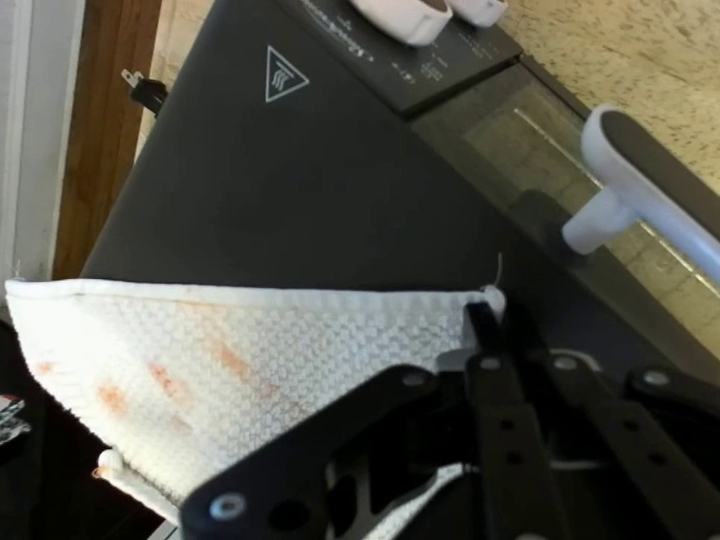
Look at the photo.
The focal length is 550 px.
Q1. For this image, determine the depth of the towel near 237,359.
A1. Its depth is about 8.3 in.

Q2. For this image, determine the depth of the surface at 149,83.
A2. Its depth is about 17.2 in.

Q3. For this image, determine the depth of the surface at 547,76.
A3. Its depth is about 12.3 in.

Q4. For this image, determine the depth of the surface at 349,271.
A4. Its depth is about 7.3 in.

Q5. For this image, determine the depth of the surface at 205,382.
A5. Its depth is about 8.7 in.

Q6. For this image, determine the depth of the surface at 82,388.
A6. Its depth is about 10.2 in.

